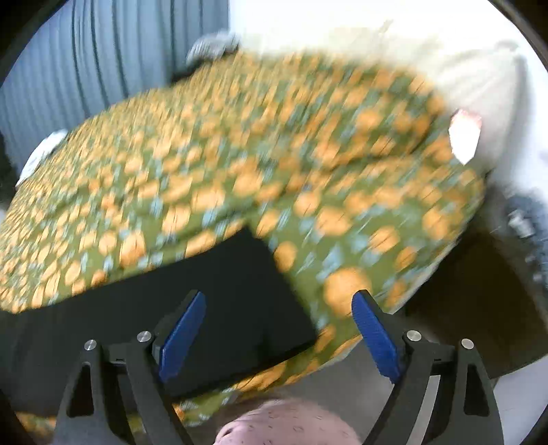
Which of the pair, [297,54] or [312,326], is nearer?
[312,326]

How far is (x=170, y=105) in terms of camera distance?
0.628 metres

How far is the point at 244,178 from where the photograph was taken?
0.958 feet

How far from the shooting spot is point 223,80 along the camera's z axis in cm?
67.1

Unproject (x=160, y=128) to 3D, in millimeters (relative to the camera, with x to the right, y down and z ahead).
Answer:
(-338, -311, 487)

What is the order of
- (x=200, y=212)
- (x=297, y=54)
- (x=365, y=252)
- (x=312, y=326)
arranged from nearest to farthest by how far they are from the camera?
(x=312, y=326) < (x=365, y=252) < (x=200, y=212) < (x=297, y=54)

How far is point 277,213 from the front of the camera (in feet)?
0.827

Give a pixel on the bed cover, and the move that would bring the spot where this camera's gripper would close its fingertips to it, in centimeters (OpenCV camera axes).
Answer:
[274, 164], offset (-0.6, -14.8, 19.1)

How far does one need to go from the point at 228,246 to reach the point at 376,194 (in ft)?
0.678

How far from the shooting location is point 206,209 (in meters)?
0.260

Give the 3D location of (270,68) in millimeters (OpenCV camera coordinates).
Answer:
(-24, -576, 560)

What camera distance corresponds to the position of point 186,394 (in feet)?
0.409

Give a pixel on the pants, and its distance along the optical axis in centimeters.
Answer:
(223,301), 17.8 centimeters

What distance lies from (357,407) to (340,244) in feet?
2.031

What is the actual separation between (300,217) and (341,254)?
66mm

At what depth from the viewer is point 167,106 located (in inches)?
24.78

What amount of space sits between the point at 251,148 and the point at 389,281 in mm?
307

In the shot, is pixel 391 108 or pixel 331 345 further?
pixel 391 108

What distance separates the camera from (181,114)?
53.8 cm
